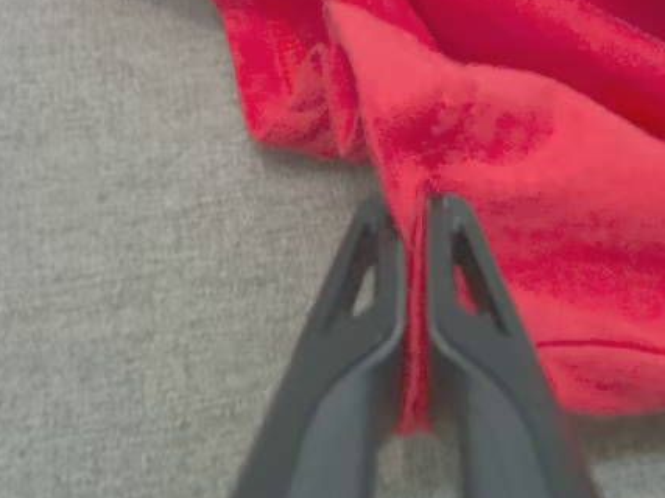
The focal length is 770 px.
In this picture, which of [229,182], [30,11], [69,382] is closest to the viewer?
[69,382]

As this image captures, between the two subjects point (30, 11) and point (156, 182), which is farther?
point (30, 11)

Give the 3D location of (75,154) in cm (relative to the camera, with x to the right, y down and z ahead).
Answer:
(-5.6, -2.1, 16.8)

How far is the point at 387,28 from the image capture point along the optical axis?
0.139 metres

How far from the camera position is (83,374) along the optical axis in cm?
14.0

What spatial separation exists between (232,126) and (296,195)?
25mm

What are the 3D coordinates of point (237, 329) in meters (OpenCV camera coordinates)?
(-0.018, 0.014, 0.144)

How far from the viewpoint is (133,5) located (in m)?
0.197

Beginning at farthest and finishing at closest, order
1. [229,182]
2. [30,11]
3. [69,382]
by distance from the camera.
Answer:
[30,11] > [229,182] > [69,382]

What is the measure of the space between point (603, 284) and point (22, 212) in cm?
11.5

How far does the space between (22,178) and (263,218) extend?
0.172 ft

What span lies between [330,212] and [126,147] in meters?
0.048

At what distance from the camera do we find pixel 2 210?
0.160 m

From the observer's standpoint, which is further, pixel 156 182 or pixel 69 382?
pixel 156 182

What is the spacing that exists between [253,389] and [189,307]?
0.021 metres

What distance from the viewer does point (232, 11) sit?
0.575ft

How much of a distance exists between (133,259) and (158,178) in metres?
0.020

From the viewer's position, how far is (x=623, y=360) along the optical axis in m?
0.124

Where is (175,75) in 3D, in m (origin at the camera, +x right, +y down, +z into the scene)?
(-0.038, -0.042, 0.181)

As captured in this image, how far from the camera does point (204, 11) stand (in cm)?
19.5

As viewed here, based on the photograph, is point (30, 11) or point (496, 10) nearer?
point (496, 10)

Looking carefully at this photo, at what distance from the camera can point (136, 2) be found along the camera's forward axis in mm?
198

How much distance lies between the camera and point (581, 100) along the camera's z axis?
14.0 cm
